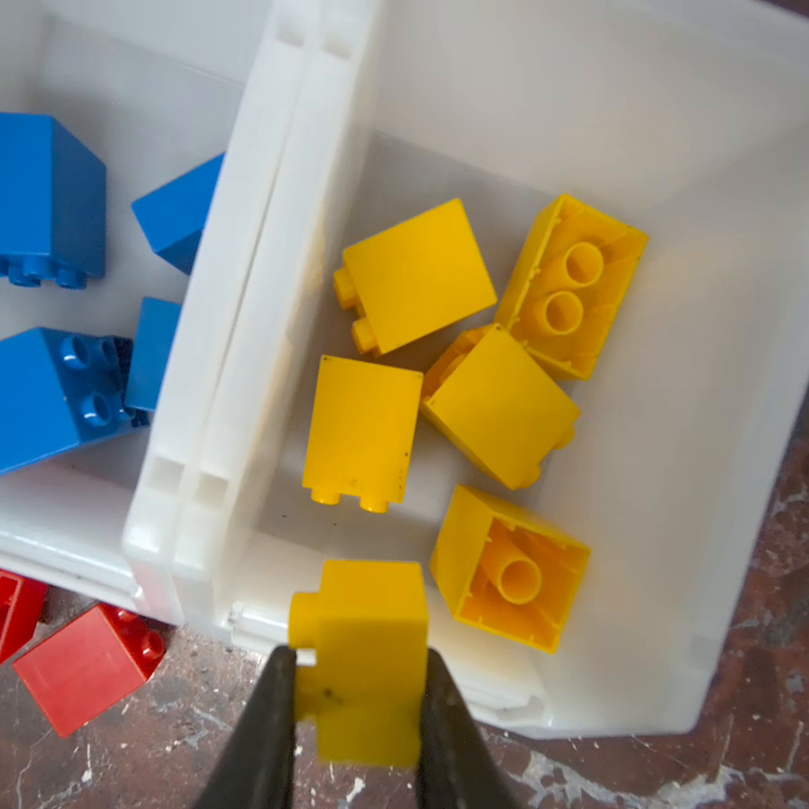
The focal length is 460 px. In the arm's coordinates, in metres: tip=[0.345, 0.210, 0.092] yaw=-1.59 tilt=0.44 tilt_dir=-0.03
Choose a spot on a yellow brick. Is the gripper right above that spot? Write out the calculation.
Yellow brick: pixel (370, 624)
Spot straight below the gripper: (345, 667)
Error right in the picture ≈ 0.005 m
Error up in the picture ≈ 0.016 m
Picture right, in the arm's axes = (cos(yaw), sin(yaw)) = (cos(-1.59), sin(-1.59)) = (-0.019, -1.000)
Picture up, in the arm's axes = (-sin(yaw), cos(yaw)) = (1.000, -0.019)
Move = error right · picture right + error up · picture up = 0.005 · (-0.019, -1.000) + 0.016 · (1.000, -0.019) = (0.016, -0.005) m
Goal = tip + move = (0.345, 0.210) + (0.016, -0.005) = (0.361, 0.205) m
Distance to move = √(0.016² + (-0.005)²) = 0.017 m
Lined up (within 0.02 m)? 0.017 < 0.02, so yes
